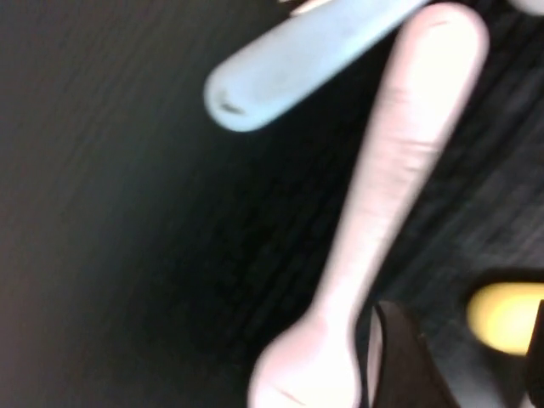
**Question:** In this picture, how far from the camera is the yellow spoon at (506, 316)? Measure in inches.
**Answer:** 6.5 in

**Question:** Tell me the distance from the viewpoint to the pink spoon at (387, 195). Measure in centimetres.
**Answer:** 17.3 cm

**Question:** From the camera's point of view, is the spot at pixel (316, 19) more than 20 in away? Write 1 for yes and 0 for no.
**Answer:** 0

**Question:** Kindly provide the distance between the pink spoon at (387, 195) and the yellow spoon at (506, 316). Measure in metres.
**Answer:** 0.053 m

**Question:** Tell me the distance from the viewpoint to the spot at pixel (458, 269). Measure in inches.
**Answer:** 6.9 in

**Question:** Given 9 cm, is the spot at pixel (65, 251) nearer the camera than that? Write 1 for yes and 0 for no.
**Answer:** 0

